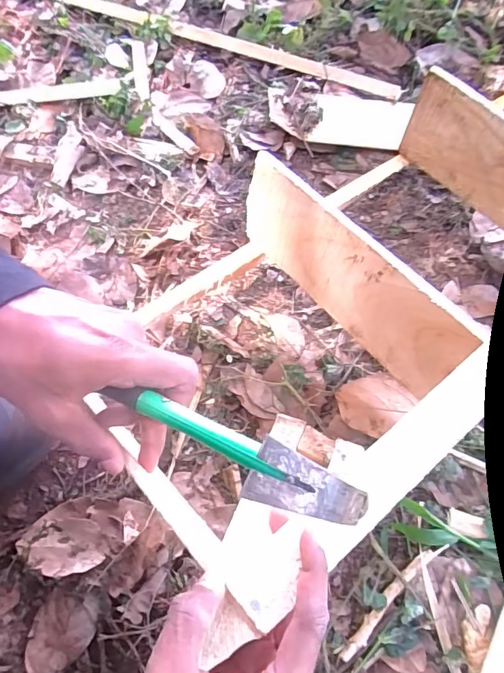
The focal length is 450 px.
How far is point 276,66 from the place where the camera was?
79.1 centimetres

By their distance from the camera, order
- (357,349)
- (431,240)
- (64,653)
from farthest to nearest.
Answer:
(431,240)
(357,349)
(64,653)

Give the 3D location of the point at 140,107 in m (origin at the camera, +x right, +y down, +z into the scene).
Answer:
(-0.177, -0.366, 0.724)

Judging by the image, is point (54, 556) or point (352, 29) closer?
point (54, 556)

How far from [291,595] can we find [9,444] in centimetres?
33.1

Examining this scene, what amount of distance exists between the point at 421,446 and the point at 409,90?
0.696 m

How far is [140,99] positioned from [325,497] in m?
0.736

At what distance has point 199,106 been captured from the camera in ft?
2.437

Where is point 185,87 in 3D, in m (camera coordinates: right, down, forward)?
(-0.112, -0.422, 0.770)

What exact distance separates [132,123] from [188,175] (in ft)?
0.459

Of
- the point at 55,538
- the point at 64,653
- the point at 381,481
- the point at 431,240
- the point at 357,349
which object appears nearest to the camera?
the point at 381,481

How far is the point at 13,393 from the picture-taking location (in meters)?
0.241

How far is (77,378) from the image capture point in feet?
0.772

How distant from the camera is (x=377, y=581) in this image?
420 millimetres

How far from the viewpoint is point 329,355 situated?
20.94 inches

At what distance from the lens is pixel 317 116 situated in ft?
2.211

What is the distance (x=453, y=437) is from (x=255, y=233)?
1.072 feet

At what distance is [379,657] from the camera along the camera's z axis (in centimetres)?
39.3

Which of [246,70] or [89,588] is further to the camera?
[246,70]

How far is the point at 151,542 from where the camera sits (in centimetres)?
42.2

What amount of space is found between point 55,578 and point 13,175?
565 mm

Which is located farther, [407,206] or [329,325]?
[407,206]

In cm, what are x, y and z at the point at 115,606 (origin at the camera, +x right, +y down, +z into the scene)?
(-12.4, 24.5, 41.3)
